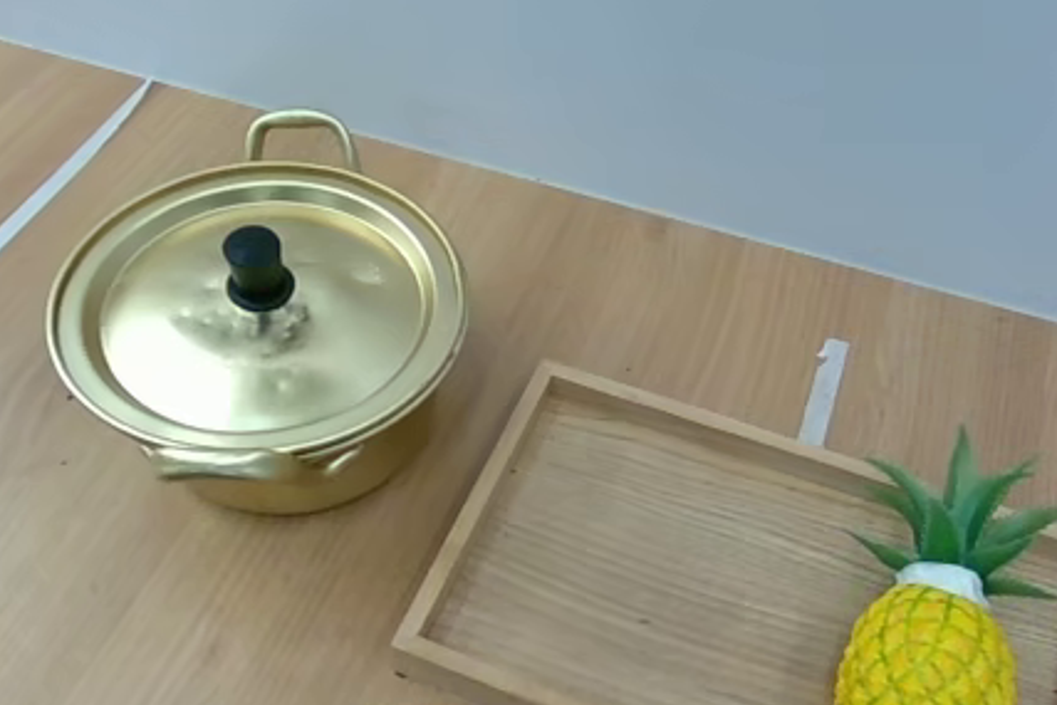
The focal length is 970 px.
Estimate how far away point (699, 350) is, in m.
0.49
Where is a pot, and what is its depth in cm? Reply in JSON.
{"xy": [263, 317], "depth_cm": 39.3}
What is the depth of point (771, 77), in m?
0.46
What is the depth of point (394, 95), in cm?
55.4
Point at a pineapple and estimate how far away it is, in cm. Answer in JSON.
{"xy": [929, 696], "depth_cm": 32.0}
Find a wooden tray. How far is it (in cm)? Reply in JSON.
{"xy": [647, 585], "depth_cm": 40.5}
